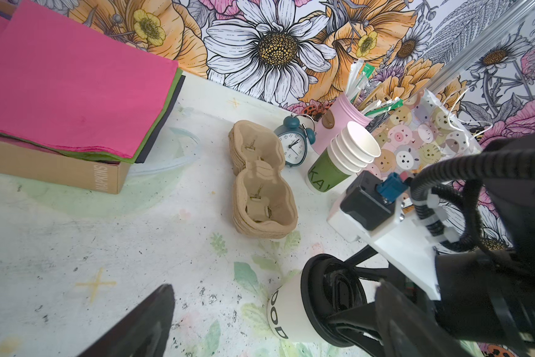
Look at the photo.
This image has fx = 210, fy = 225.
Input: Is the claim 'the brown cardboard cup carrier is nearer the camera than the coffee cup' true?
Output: no
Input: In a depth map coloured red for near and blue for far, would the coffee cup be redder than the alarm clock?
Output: yes
